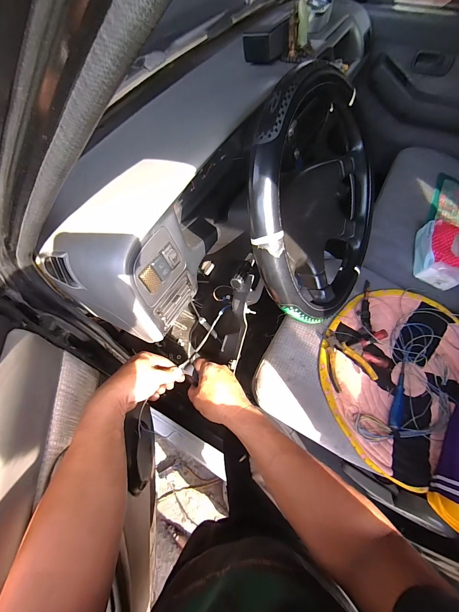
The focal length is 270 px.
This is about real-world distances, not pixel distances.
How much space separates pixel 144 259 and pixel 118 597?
467 millimetres

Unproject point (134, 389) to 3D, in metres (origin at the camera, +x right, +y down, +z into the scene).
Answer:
(-0.148, 0.130, 0.420)

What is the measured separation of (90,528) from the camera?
0.298 metres

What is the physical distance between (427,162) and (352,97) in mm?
943

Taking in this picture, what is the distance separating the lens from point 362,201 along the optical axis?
0.563 m

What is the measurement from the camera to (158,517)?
119.8 cm

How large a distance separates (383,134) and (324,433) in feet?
4.080

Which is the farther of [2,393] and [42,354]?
[42,354]

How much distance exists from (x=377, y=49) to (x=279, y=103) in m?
1.153

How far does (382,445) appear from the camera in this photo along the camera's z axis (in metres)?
0.618

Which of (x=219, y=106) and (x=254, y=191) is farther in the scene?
(x=219, y=106)

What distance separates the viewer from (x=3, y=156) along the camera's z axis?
19.3 cm

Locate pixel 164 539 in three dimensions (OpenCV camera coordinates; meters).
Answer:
(-0.279, 1.005, 1.169)

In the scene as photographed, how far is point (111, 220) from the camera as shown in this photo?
0.378 m

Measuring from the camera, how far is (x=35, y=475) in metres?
0.346

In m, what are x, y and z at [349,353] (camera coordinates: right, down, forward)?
(0.298, 0.118, 0.671)

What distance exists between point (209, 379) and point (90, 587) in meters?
0.264

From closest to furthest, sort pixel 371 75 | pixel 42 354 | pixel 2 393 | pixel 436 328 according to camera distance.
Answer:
pixel 2 393 < pixel 42 354 < pixel 436 328 < pixel 371 75

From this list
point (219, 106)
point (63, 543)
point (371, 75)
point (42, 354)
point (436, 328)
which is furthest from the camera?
point (371, 75)

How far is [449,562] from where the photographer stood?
0.608m

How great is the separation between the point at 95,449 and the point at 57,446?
0.078 meters

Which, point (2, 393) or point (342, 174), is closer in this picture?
point (2, 393)

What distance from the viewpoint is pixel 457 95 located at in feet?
3.390
